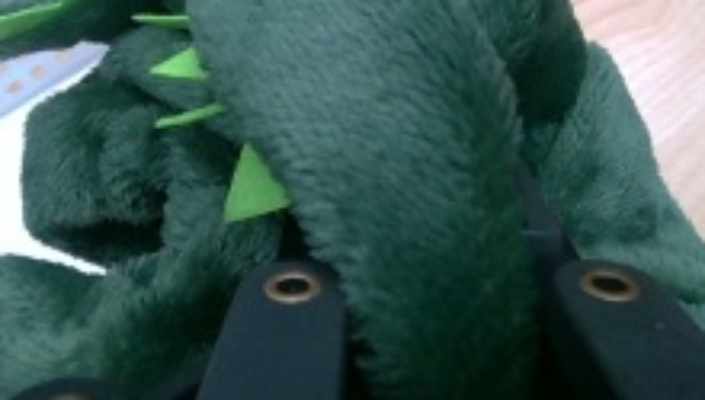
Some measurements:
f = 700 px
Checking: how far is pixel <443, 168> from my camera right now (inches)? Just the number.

2.8

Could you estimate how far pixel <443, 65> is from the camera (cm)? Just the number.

7.1

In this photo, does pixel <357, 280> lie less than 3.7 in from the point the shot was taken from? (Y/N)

Y.

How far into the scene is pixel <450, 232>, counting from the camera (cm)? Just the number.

7.2

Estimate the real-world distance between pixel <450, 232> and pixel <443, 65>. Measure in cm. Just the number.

1.7

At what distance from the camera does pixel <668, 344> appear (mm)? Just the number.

65

